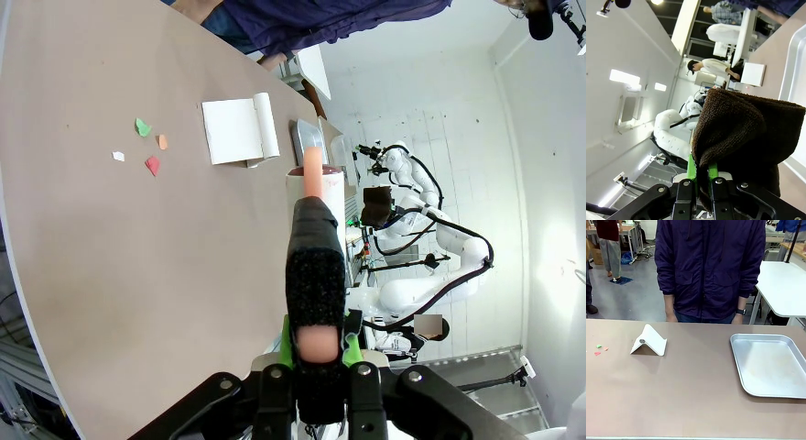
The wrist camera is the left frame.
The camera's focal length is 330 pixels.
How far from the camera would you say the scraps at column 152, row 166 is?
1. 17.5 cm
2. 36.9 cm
2
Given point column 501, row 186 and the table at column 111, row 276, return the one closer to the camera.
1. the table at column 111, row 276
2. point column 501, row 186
1
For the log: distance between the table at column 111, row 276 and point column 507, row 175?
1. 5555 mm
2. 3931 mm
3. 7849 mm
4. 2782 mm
2
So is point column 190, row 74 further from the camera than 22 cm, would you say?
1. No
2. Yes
2
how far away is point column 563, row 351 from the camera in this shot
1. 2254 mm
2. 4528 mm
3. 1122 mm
1
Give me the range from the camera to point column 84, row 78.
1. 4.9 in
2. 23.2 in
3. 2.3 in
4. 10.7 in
4
